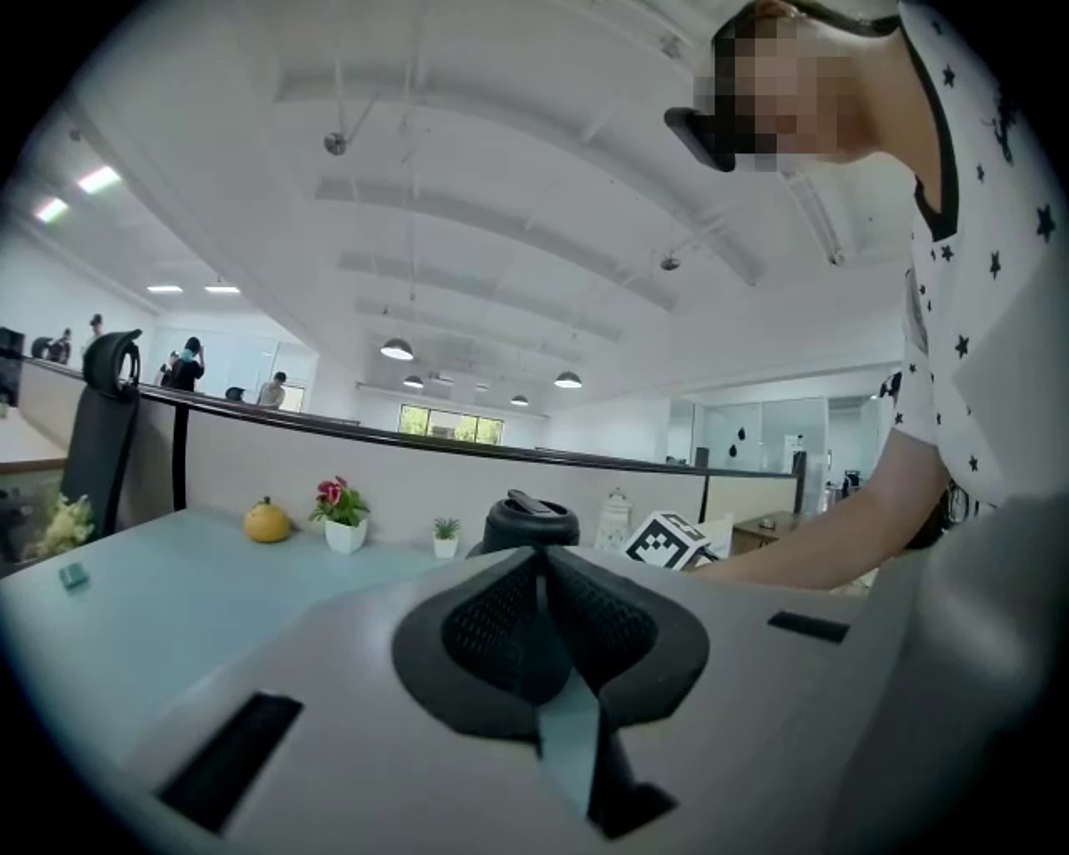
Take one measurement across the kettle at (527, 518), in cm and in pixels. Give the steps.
Actual size ≈ 8.9 cm
Opposite edges: (484, 522), (574, 514)
Size in pixels = √((574 - 484)² + (522 - 514)²) = 90 px
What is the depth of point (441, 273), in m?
3.764
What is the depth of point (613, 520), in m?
0.608
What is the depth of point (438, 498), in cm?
57.1
